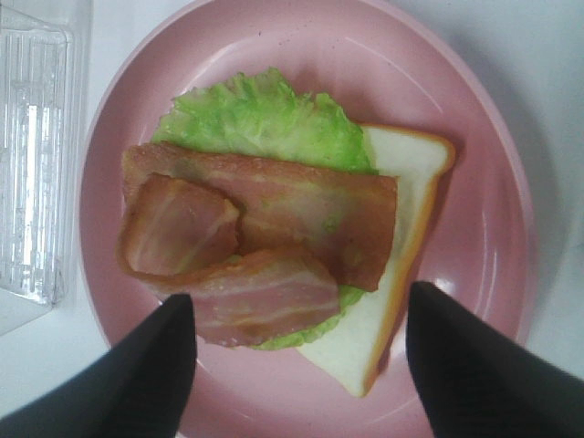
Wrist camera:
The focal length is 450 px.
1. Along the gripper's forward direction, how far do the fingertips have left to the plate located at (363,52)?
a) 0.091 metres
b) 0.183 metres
a) 0.091 metres
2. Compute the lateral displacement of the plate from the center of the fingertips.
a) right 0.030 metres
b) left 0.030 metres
a) right 0.030 metres
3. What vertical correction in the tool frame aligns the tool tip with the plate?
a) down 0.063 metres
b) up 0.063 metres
b) up 0.063 metres
